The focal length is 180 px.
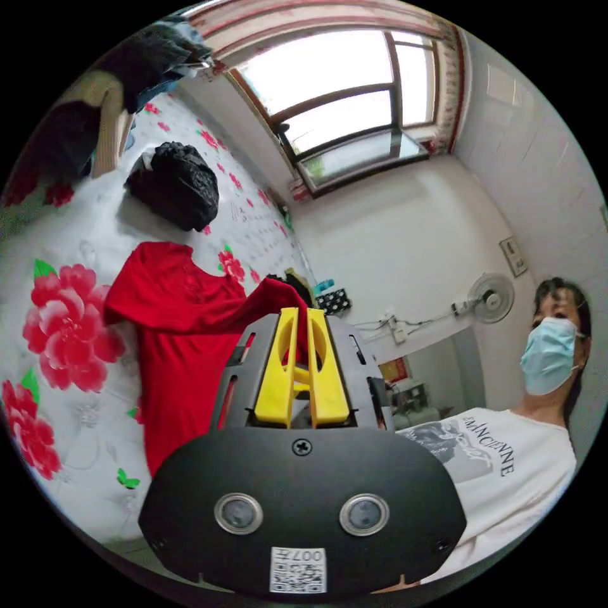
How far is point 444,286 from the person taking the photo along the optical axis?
1844 millimetres

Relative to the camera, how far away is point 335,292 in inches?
86.12

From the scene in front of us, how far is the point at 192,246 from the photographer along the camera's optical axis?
569mm

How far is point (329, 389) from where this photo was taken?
72 mm

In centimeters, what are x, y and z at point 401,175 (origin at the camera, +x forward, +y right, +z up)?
(201.6, 142.3, 202.7)

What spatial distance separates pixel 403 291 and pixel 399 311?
25.6 centimetres

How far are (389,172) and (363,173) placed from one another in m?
0.487

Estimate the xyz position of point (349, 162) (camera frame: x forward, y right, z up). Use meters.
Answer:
(2.027, 0.613, 2.128)

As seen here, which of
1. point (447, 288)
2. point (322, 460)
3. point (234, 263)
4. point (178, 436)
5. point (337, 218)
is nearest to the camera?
point (322, 460)

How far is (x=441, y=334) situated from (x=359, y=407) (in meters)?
2.435

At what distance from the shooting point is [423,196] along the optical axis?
1929 millimetres

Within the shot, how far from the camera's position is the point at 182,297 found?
44.9 centimetres

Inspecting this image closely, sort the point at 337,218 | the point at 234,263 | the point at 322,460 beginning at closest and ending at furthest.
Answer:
the point at 322,460 < the point at 234,263 < the point at 337,218

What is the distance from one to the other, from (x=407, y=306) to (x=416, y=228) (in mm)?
1068

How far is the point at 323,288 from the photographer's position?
2138 mm

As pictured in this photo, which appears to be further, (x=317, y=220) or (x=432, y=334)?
(x=317, y=220)

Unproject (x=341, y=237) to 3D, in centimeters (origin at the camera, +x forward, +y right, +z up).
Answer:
(226.7, 45.8, 96.4)

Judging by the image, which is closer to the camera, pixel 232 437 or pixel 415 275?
pixel 232 437

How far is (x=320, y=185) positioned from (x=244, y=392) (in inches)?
105.02

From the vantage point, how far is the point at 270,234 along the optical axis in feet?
5.116

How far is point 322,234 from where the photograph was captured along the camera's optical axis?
2349 mm

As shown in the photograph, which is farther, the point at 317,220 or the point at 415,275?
the point at 317,220

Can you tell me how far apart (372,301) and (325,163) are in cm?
209.7
